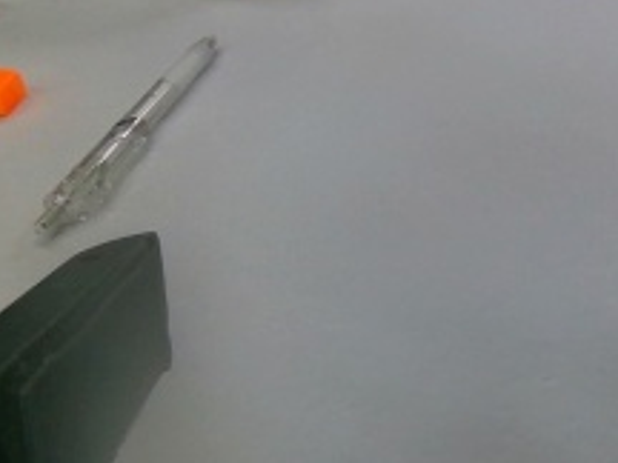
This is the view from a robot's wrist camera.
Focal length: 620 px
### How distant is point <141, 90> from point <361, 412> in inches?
7.9 inches

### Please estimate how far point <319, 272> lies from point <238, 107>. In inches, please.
4.4 inches

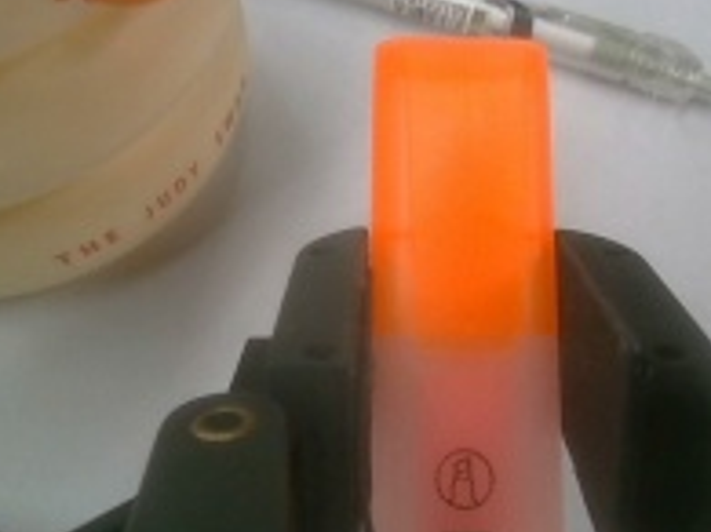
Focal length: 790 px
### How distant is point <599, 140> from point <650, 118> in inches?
0.6 inches

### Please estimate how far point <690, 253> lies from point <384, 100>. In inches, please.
4.7 inches

